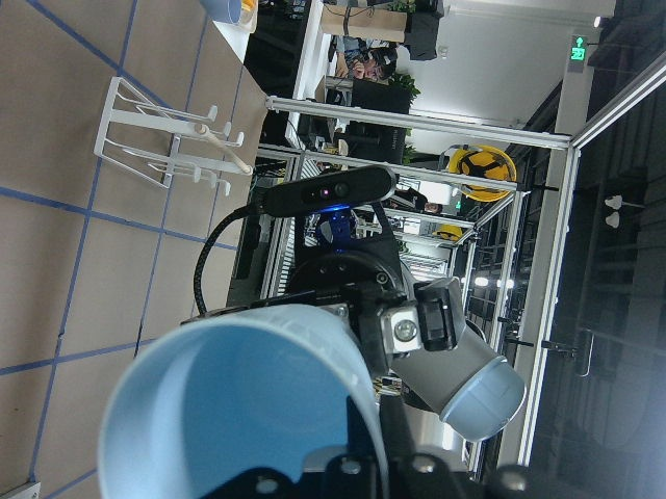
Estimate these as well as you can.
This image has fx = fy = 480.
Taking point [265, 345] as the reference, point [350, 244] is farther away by 9.1cm.
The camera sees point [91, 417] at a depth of 88.0cm.
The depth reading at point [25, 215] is 64.9cm.
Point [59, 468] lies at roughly 81.8cm from the camera.
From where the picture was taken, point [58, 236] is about 72.1cm away.
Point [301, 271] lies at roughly 28.9cm from the camera.
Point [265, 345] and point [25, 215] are 58.9cm apart.
